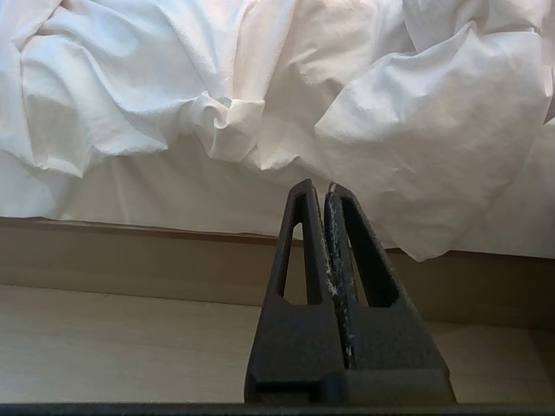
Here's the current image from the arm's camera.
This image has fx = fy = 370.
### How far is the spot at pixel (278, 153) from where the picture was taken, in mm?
474mm.

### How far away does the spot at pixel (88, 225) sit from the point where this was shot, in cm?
71cm.

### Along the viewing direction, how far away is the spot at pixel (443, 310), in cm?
87cm.

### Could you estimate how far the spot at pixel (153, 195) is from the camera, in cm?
65cm.

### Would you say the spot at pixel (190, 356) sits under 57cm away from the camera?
Nope.

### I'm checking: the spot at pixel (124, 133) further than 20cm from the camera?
Yep.

